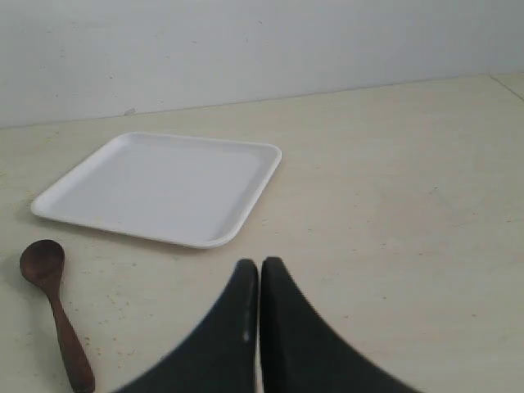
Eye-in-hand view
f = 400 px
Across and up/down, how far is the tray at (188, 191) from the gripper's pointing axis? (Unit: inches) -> Move 3.1 inches left and 4.2 inches down.
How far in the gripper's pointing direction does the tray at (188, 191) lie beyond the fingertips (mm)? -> About 339 millimetres, forward only.
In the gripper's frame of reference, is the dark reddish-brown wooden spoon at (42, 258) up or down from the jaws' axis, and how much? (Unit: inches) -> Go 5.5 inches down.
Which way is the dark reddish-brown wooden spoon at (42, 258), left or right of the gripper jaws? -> That's left.
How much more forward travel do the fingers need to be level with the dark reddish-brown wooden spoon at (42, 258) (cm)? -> Around 24.7 centimetres to go.
